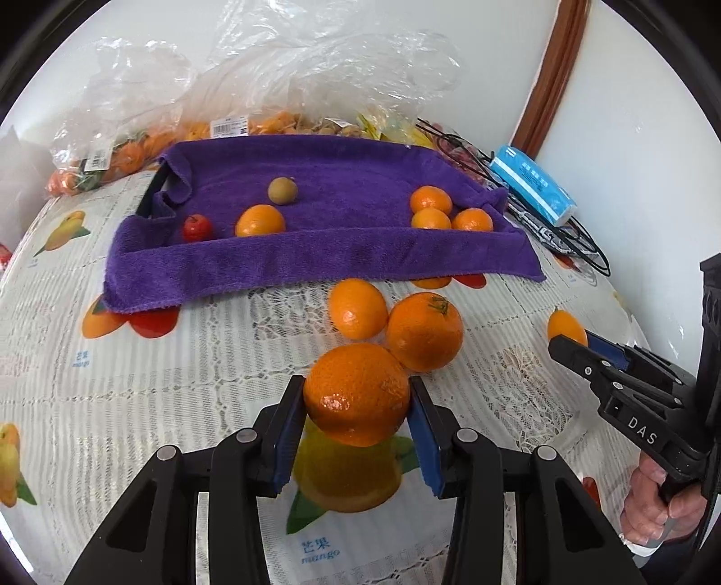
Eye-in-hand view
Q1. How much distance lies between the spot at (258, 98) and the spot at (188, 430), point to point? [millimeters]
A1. ~365 millimeters

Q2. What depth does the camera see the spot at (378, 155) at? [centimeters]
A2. ~32.1 centimeters

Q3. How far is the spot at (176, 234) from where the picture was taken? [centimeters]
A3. ~17.7 centimeters

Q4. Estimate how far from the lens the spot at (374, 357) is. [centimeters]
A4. ~10.1 centimeters

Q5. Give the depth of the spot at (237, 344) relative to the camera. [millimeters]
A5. ~143 millimeters

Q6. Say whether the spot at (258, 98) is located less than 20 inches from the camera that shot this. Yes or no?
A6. yes

